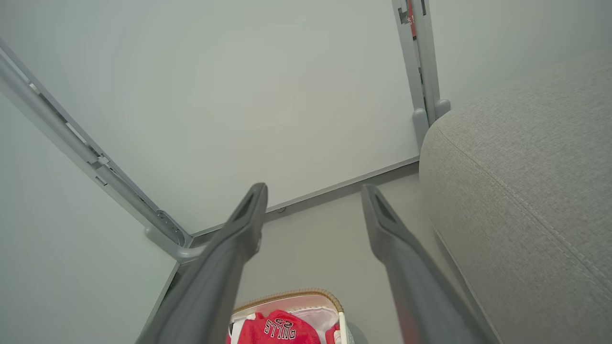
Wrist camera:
Prompt: Compute the depth of the spot at <553, 170> in camera coordinates.
Response: 23.5cm.

Prompt: is the spot at <362, 147> further away than 30cm from cam
(Y/N)
Response: Y.

Prompt: What distance separates the spot at <191, 195> from the camera?
Response: 90.8cm.

